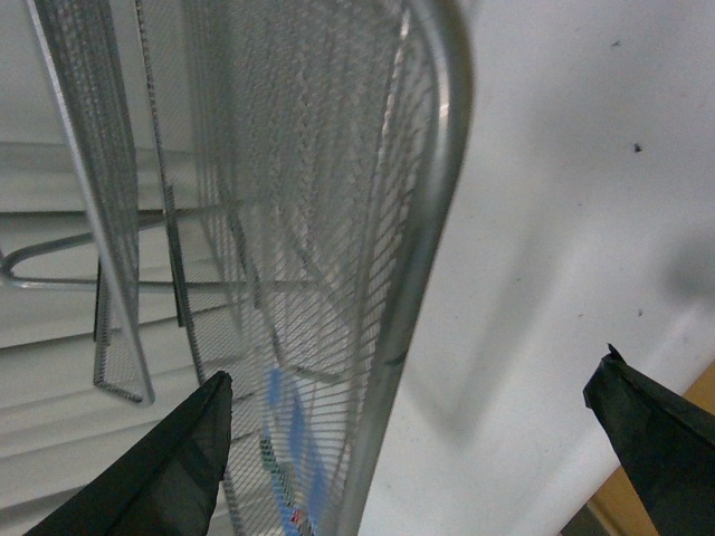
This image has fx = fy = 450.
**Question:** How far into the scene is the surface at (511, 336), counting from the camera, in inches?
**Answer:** About 7.8 in

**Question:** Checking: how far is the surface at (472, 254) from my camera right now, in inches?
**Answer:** About 8.5 in

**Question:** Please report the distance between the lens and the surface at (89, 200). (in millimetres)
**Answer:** About 166 mm

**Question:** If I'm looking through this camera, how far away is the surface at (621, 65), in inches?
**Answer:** About 5.3 in

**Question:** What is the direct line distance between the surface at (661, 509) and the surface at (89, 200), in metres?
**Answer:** About 0.192 m

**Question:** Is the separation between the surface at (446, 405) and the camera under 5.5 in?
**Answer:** No

